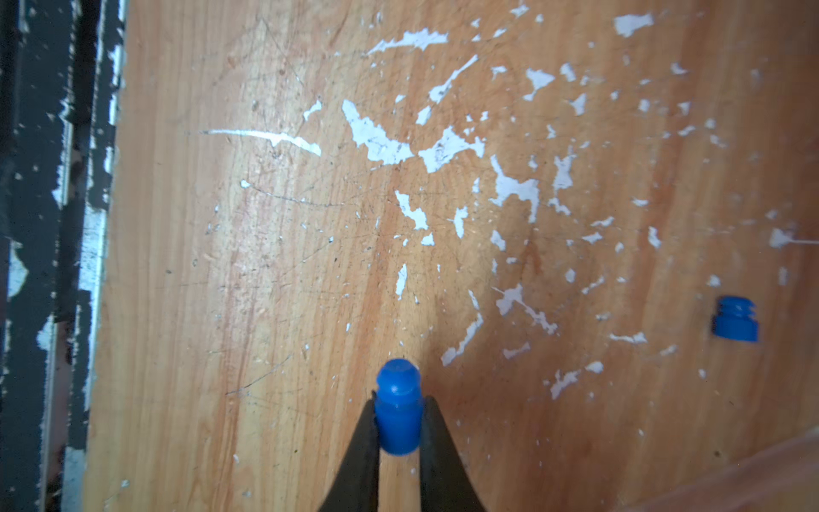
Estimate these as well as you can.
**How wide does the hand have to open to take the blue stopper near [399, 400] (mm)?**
About 14 mm

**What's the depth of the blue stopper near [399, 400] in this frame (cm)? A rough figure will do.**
About 8 cm

